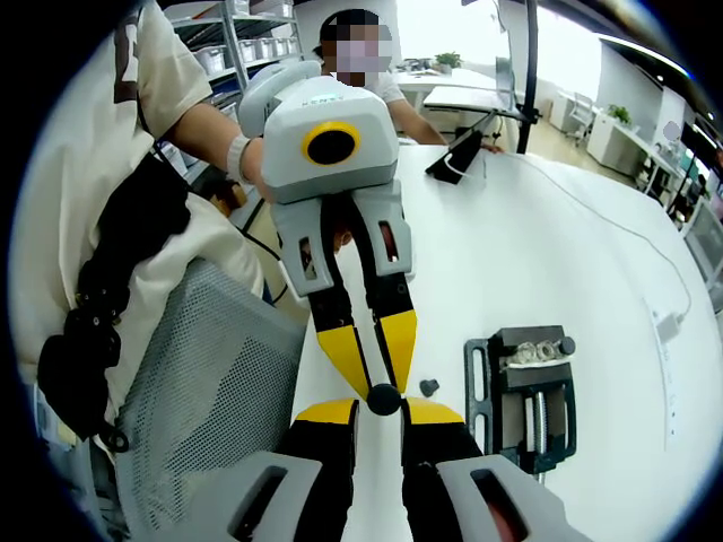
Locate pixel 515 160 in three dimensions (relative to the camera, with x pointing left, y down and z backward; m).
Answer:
(-0.361, -0.319, -0.475)

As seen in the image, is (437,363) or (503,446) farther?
(437,363)

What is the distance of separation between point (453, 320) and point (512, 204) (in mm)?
273

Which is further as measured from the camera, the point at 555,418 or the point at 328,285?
the point at 555,418

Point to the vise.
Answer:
[526,396]

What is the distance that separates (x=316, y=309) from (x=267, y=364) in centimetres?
17.1

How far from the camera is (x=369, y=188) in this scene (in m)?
0.144

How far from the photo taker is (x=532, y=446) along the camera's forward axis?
153 millimetres

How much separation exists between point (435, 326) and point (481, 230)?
0.182m

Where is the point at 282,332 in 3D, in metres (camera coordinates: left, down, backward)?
(0.110, 0.057, -0.270)

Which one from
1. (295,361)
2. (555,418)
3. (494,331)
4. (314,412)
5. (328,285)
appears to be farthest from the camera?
(295,361)

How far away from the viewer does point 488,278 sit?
0.293 m

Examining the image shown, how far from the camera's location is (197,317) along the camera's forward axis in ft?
0.596

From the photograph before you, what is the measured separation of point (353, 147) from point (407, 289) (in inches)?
3.25

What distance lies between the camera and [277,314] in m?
0.265

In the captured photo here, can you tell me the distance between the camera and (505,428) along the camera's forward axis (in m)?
0.170

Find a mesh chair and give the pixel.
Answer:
(191,396)

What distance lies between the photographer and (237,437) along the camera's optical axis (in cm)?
19.3

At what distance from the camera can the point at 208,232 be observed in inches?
7.61
